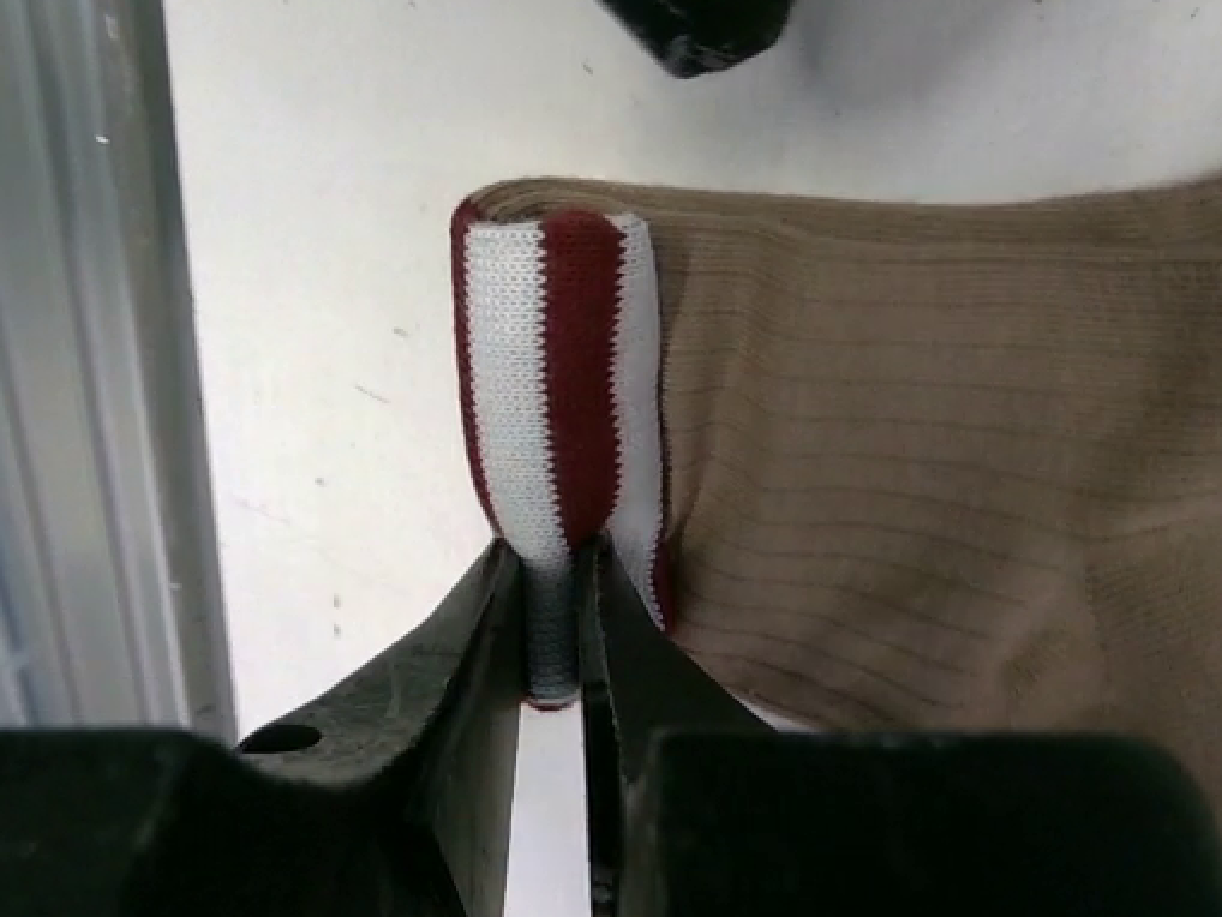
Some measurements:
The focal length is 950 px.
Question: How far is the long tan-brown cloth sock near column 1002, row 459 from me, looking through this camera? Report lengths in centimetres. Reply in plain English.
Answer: From where the picture was taken, the long tan-brown cloth sock near column 1002, row 459 is about 12.7 centimetres away.

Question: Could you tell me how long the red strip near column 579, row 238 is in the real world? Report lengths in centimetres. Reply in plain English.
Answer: The longest side of the red strip near column 579, row 238 is approximately 4.5 centimetres.

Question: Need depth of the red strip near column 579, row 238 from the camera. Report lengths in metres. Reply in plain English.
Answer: The camera sees the red strip near column 579, row 238 at a depth of 0.120 metres.

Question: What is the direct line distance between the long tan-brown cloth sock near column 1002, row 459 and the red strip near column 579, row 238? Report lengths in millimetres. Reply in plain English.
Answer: The 3D distance between the long tan-brown cloth sock near column 1002, row 459 and the red strip near column 579, row 238 comes to 64 millimetres.

